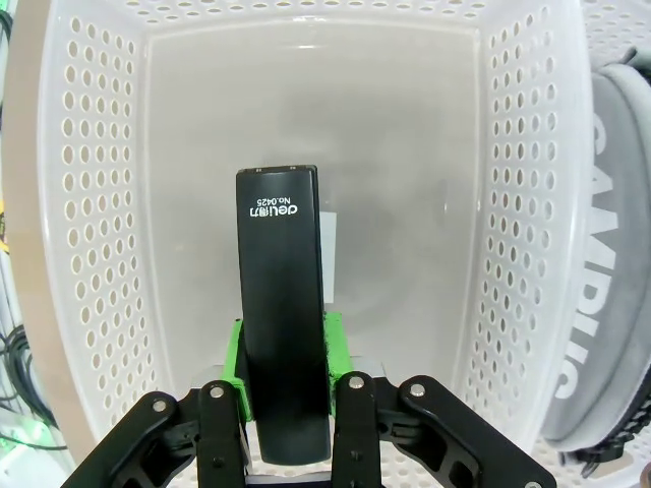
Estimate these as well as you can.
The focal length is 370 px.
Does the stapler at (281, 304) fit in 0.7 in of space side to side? No.
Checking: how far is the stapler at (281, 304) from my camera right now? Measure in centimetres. 12.5 cm.
